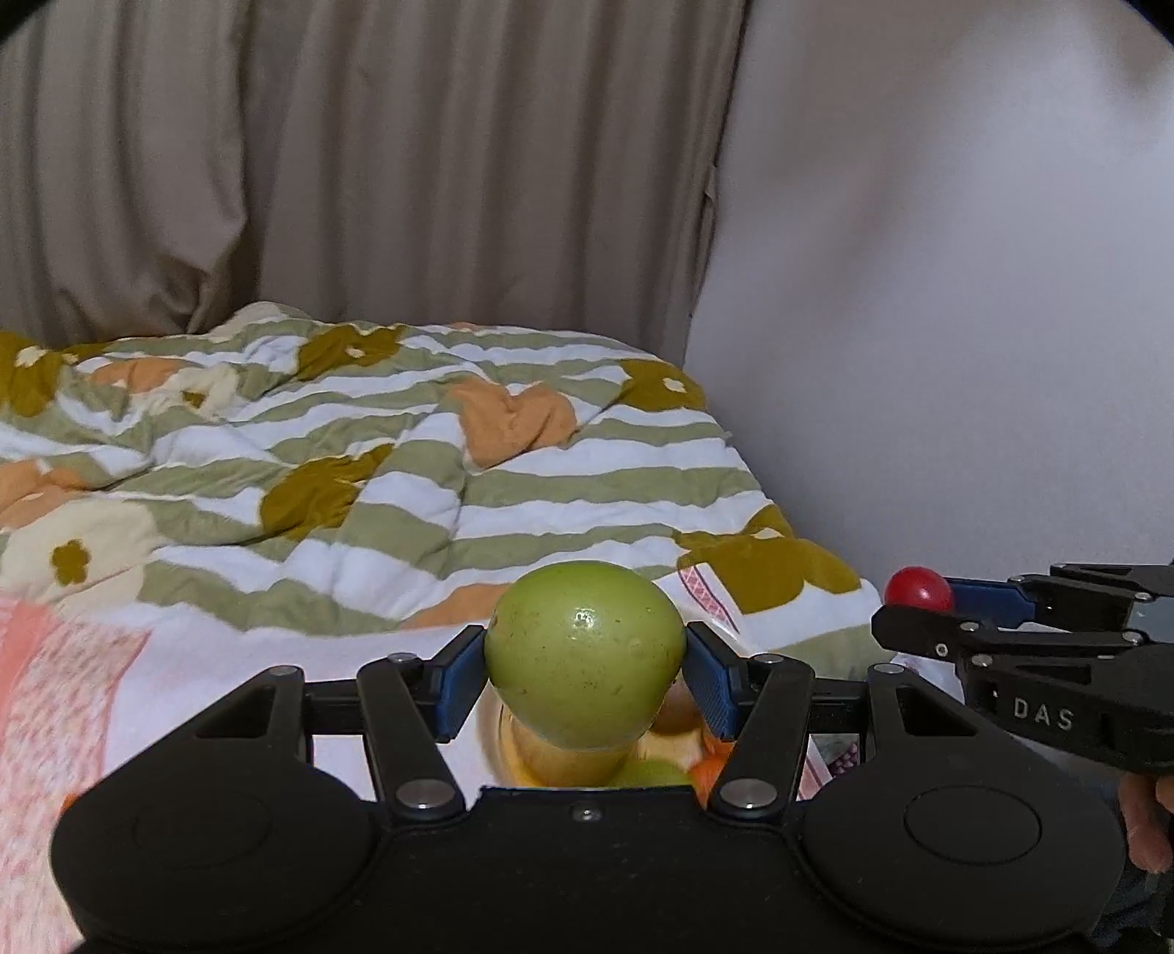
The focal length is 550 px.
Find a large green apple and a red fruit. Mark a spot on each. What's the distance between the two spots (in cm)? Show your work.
Large green apple: at (585, 643), depth: about 12.7 cm
Red fruit: at (919, 588), depth: about 19.0 cm
Offset in the image plane: about 13.4 cm
Depth offset = 19.0 - 12.7 = 6.3 cm
Total distance = sqrt(offset in the image plane^2 + depth offset^2) = sqrt(13.4^2 + 6.3^2) = 14.8 cm
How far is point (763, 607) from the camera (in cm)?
57.2
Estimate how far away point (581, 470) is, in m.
0.850
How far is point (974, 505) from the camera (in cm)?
63.8
